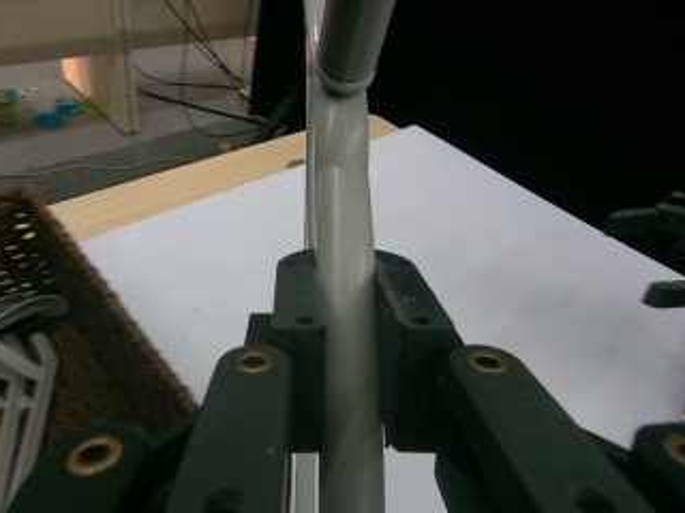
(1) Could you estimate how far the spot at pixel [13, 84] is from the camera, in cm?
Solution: Approximately 177.9 centimeters
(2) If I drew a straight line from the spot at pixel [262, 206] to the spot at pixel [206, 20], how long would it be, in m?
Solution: Approximately 1.421 meters
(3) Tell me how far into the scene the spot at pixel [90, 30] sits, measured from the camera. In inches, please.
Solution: Approximately 56.1 inches
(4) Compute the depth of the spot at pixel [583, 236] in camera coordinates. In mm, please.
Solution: Approximately 657 millimeters
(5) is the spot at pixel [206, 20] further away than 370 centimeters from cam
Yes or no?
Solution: No
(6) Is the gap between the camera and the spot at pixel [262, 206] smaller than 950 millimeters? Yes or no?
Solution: Yes
